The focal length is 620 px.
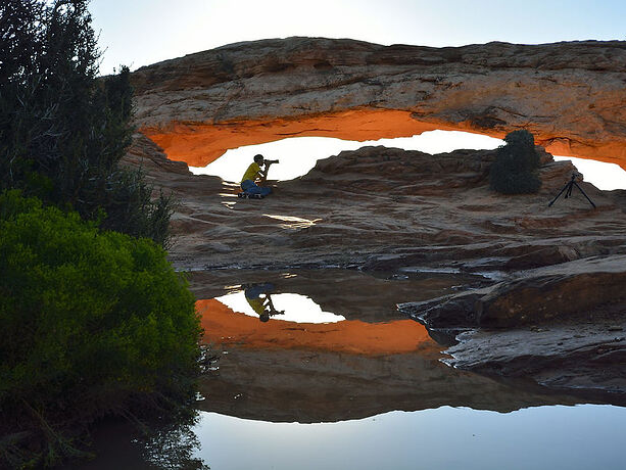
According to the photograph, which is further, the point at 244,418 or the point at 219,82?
the point at 219,82

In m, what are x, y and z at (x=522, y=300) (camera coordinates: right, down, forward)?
(2.91, 0.92, 8.57)

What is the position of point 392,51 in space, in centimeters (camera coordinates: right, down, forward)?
(405, -931, 3131)

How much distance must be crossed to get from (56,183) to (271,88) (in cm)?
2611

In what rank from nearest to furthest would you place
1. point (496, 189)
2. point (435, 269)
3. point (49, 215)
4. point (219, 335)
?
point (49, 215), point (219, 335), point (435, 269), point (496, 189)

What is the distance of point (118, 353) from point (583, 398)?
13.8ft

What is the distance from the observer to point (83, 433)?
478cm

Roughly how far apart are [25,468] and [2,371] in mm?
694

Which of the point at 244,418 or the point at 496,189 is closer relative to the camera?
the point at 244,418

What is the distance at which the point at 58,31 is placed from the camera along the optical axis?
22.9 feet

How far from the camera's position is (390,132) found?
3514 cm

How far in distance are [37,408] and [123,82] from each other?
186 inches

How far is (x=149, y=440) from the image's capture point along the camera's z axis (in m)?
4.82

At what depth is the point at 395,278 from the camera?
15900 mm

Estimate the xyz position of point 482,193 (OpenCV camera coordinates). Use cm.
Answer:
(834, -204, 3033)

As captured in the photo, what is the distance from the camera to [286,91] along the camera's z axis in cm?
3117

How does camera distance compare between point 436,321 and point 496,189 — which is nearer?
point 436,321

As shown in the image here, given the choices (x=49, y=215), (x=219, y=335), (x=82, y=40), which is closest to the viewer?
(x=49, y=215)

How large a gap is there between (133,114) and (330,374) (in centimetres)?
411

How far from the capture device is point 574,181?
92.2ft

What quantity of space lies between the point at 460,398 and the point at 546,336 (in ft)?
7.41

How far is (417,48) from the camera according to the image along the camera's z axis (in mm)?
31272

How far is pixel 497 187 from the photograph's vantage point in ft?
97.6
